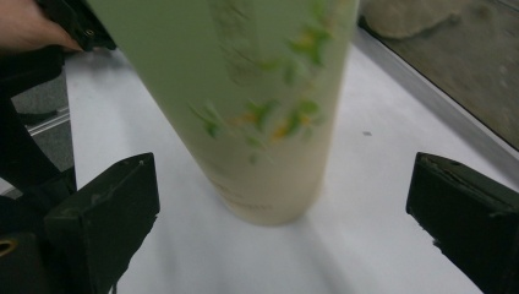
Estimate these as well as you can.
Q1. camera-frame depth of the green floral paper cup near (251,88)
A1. 71 mm.

